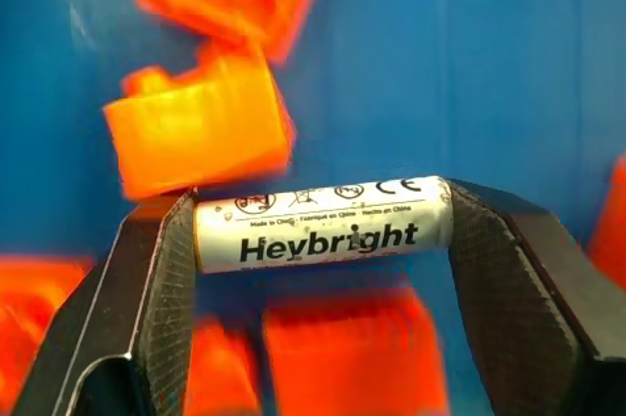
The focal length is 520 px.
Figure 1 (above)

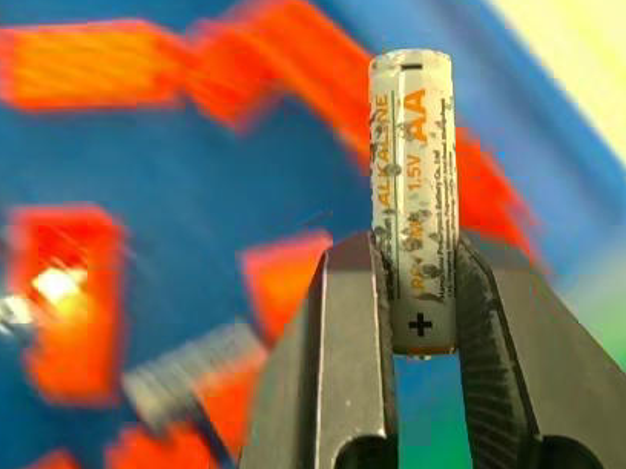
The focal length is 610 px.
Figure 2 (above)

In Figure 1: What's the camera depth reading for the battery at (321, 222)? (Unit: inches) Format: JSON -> {"value_in": 3.7}
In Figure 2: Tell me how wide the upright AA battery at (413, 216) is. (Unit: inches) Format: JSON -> {"value_in": 0.6}
